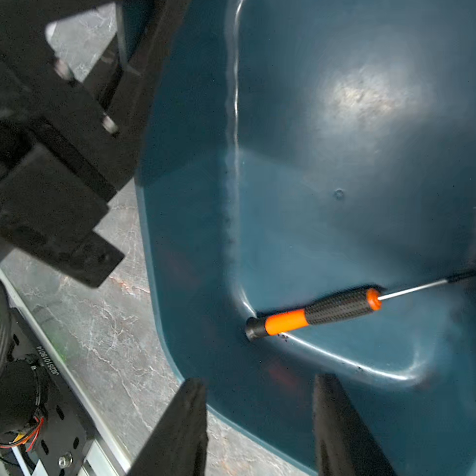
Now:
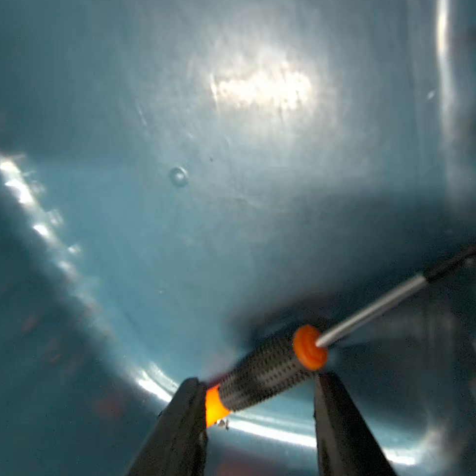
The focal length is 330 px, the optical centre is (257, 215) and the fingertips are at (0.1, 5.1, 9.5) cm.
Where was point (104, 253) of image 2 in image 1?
[262, 215]
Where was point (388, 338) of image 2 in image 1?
[408, 312]
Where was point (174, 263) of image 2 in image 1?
[307, 234]
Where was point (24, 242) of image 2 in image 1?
[221, 192]
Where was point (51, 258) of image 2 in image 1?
[228, 205]
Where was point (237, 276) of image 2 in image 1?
[339, 257]
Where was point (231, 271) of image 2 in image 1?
[336, 253]
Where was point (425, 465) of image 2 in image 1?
[404, 382]
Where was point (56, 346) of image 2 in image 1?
[212, 257]
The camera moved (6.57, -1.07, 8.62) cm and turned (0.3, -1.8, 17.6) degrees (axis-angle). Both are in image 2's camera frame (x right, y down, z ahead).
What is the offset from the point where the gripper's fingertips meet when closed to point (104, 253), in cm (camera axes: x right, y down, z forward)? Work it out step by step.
Match in image 1: (262, 215)
Lens distortion: small
With the camera's turn undone = (262, 215) rotated by (-0.3, 1.8, -17.6) degrees = (272, 214)
Shift in x = 272 − 104 = 168 px
Pixels from centre = 272 − 257 = 15 px
Depth = (focal length × move right − pixels from centre × move ahead) ÷ shift = (330 × 6.57 − 15 × 8.62) ÷ 168 = (2168.1 − 129.3) ÷ 168 = 2038.8 ÷ 168 = 12.1 cm
Right of the camera = (x − centre x) × depth ÷ focal length = (104 − 257) × 12.1 ÷ 330 = -5.6 cm
Down from the camera = (y − centre y) × depth ÷ focal length = (253 − 215) × 12.1 ÷ 330 = 1.4 cm
Offset = (right, down, depth) − fingertips = (-5.6, 1.4, 12.1) − (0.1, 5.1, 9.5) = (-5.7, -3.7, 2.6) cm
Between the fingers? no
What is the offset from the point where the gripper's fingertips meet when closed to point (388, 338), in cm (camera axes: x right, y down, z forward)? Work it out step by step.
Match in image 1: (408, 312)
Lens distortion: small
With the camera's turn undone = (408, 312) rotated by (-0.3, 1.8, -17.6) degrees = (444, 263)
Shift in y = 263 − 338 = -75 px
Pixels from centre = 263 − 215 = 48 px
Depth = (focal length × move down − pixels from centre × move ahead) ÷ shift = (330 × (-1.07) − 48 × 8.62) ÷ (-75) = (-353.1 − 413.76) ÷ (-75) = -766.86 ÷ (-75) = 10.2 cm
Right of the camera ≈ 4.1 cm
Down from the camera ≈ 3.6 cm
Offset = (right, down, depth) − fingertips = (4.1, 3.6, 10.2) − (0.1, 5.1, 9.5) = (4.0, -1.5, 0.7) cm
Between the fingers? maybe
